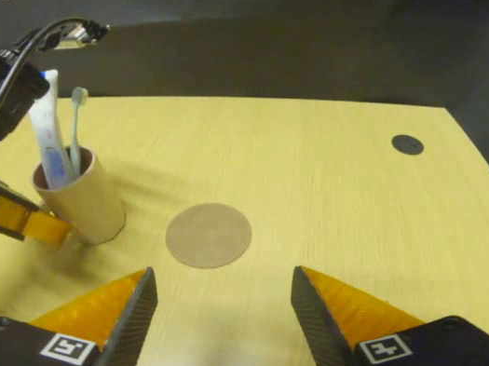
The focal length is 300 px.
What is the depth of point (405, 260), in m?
0.255
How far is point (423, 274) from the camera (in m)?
0.235
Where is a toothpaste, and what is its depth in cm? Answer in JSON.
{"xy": [58, 169], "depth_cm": 25.7}
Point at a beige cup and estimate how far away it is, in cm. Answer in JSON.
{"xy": [87, 202], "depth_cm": 27.4}
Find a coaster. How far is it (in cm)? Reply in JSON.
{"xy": [210, 225], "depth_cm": 32.8}
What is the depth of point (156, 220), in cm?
33.9
